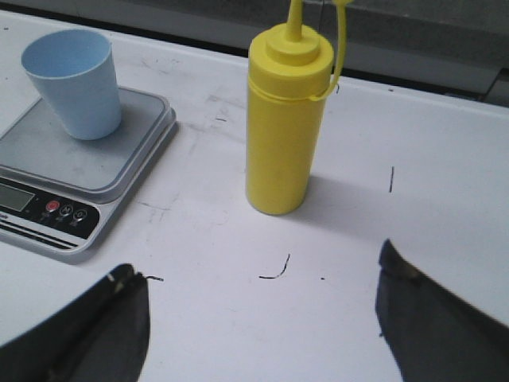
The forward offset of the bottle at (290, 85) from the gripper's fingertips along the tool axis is 17.6 cm.
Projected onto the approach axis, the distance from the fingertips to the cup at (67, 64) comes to 29.8 cm.
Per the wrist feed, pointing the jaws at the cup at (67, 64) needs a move up.
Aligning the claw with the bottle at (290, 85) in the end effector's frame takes 2.2 cm to the right and 3.8 cm up.
